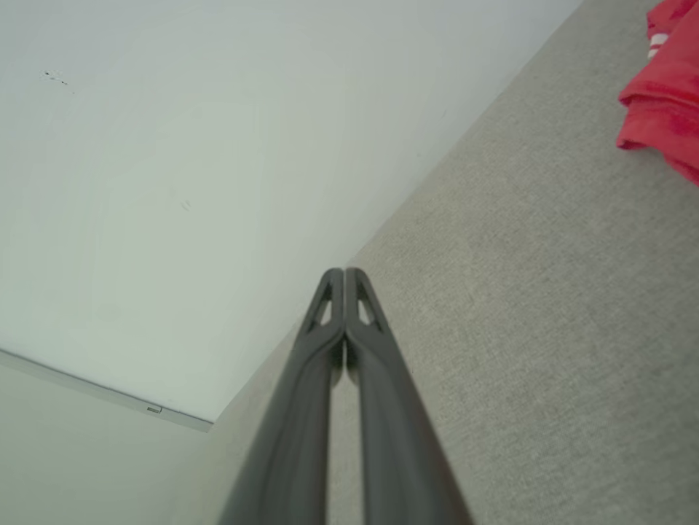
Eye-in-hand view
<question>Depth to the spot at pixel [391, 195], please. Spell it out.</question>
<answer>six hundred twenty-six millimetres</answer>
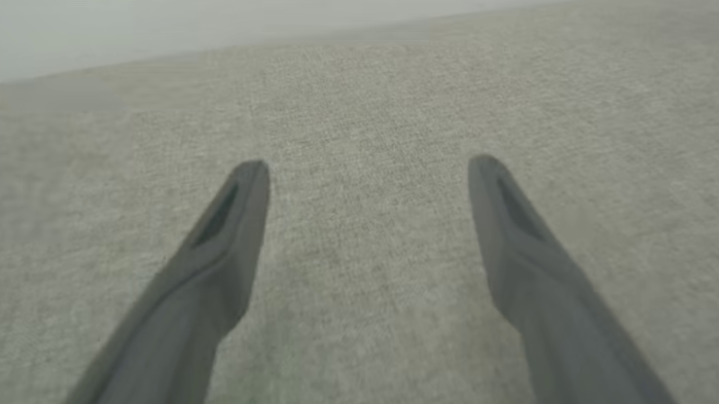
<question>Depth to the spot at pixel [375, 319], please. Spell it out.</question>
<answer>one hundred thirty-four millimetres</answer>
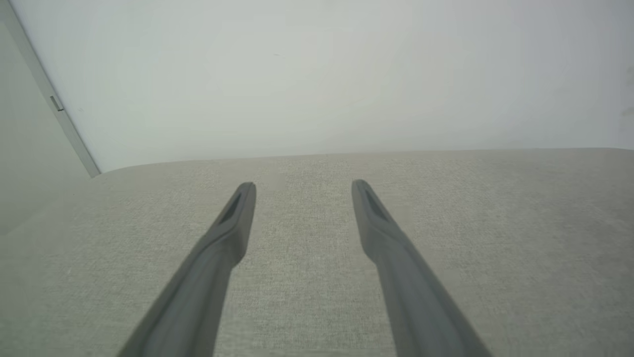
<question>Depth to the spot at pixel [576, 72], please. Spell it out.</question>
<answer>five hundred three millimetres</answer>
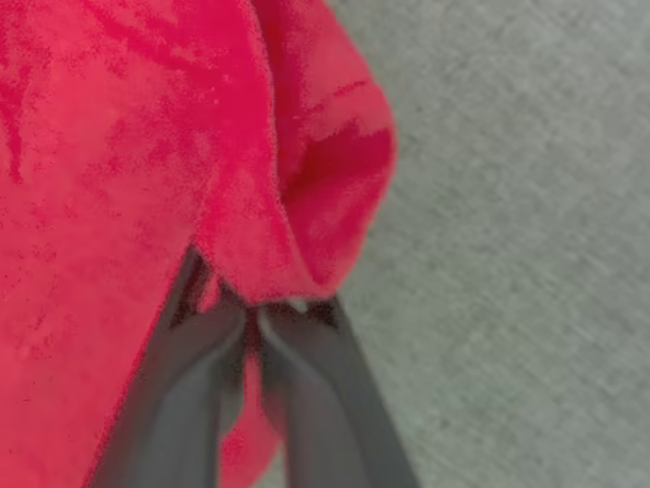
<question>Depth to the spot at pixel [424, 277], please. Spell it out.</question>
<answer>one hundred twenty-two millimetres</answer>
